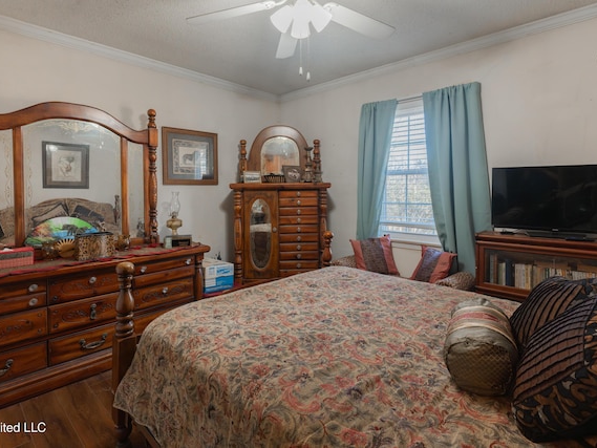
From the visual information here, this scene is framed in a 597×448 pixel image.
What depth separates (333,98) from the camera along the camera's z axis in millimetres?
4161

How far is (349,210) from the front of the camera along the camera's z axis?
4.11m

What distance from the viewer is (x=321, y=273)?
2.50 m

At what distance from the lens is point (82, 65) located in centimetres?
294

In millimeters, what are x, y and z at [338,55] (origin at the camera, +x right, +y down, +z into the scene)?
(373, -1594, 3302)

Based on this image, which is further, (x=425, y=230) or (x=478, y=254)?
(x=425, y=230)

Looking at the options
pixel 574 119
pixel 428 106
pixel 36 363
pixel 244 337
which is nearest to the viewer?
pixel 244 337

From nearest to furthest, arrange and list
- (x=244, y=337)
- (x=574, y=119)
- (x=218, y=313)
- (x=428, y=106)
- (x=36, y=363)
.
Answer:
(x=244, y=337) < (x=218, y=313) < (x=36, y=363) < (x=574, y=119) < (x=428, y=106)

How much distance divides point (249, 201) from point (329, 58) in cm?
168

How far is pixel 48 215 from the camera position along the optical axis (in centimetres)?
267

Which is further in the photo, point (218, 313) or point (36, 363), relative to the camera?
point (36, 363)

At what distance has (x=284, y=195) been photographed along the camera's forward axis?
3.90 meters

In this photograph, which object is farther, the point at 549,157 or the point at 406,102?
the point at 406,102

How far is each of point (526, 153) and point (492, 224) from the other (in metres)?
0.63

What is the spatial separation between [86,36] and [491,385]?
3.55m

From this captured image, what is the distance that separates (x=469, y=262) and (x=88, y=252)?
10.4ft

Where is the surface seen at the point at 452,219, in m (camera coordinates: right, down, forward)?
(1.42, -0.04, 3.25)

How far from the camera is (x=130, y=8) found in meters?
2.40

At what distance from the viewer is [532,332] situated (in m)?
1.18

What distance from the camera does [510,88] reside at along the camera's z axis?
2952mm

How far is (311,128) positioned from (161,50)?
1923 millimetres

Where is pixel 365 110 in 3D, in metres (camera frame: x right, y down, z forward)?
(0.73, -1.23, 3.82)

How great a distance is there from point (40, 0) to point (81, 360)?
8.14 ft
